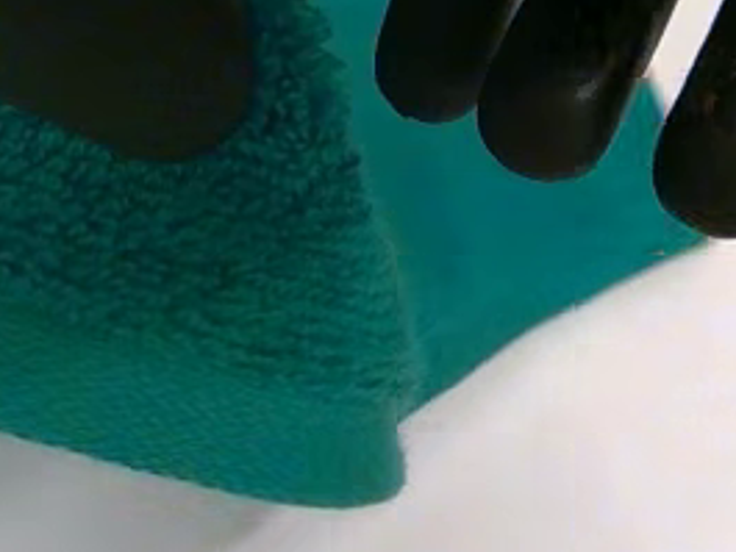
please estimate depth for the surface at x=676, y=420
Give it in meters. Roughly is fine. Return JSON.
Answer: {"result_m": 0.36}
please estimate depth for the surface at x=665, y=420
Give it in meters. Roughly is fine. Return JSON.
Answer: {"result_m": 0.36}
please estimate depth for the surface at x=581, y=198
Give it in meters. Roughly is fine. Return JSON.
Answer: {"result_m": 0.36}
